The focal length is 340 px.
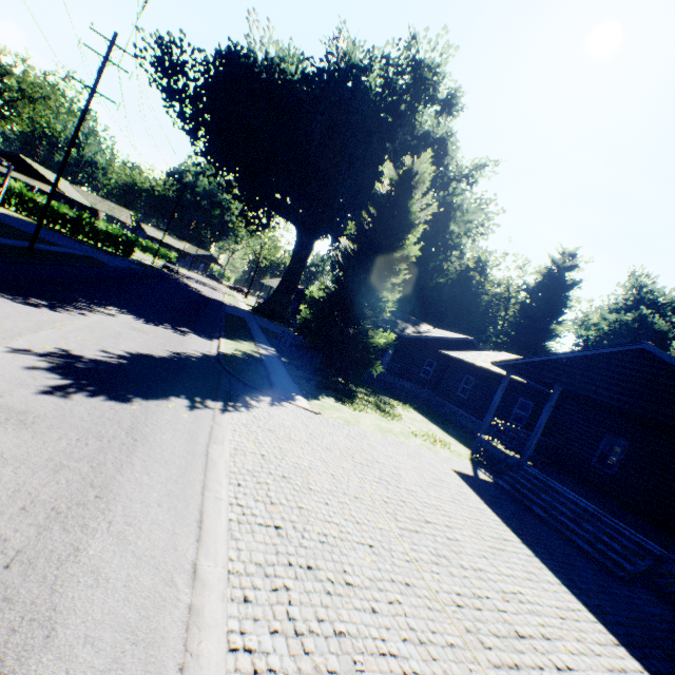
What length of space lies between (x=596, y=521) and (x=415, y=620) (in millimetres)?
9669

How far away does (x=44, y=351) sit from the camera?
291 inches

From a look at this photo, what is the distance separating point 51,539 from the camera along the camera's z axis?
339cm

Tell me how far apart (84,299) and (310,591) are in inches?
560

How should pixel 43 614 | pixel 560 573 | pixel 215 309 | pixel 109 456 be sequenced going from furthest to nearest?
pixel 215 309 > pixel 560 573 > pixel 109 456 > pixel 43 614

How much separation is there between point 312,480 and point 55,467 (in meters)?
4.19

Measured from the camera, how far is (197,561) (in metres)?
3.87

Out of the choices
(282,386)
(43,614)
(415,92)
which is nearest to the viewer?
(43,614)

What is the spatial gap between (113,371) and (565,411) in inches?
800

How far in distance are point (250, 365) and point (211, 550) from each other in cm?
1031

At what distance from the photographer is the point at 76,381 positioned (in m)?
6.73

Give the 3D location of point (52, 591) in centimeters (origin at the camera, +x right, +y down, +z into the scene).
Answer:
(-249, 222, 295)

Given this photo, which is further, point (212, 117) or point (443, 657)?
point (212, 117)

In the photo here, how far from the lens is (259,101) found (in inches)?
1340

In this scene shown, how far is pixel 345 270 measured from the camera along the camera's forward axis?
18922mm

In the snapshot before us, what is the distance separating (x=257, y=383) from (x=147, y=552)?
8274 millimetres

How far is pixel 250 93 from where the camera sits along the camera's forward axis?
33.1 metres

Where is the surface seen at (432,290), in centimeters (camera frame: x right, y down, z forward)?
(1345, -661, 4756)

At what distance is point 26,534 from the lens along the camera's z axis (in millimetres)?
3344

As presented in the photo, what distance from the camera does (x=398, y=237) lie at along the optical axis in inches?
723

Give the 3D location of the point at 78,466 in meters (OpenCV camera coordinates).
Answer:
(-3.47, 1.73, 4.52)

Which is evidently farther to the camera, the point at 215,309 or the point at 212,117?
the point at 212,117

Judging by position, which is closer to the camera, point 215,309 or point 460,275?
point 215,309
